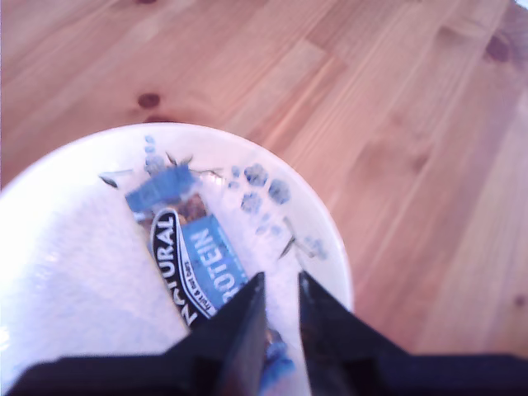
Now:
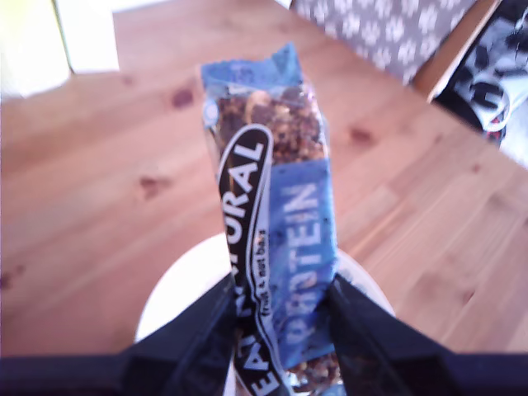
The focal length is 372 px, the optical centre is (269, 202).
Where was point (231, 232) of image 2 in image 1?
moved
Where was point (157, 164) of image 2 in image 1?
out of view
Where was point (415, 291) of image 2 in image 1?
[356, 171]
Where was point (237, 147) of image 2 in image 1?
moved
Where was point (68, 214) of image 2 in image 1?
out of view
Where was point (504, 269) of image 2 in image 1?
[462, 119]
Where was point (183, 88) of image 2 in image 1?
out of view
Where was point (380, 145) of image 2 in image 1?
out of view
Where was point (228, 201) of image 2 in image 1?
moved
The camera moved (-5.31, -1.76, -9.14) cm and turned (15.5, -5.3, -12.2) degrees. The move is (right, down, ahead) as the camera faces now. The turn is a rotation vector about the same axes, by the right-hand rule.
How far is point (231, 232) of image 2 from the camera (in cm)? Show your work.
Same point in image 1: it moved, so can't triangulate
Depth ≈ 11.5 cm
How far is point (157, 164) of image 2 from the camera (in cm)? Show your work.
Same point in image 1: out of view, so can't triangulate
Depth ≈ 39.0 cm
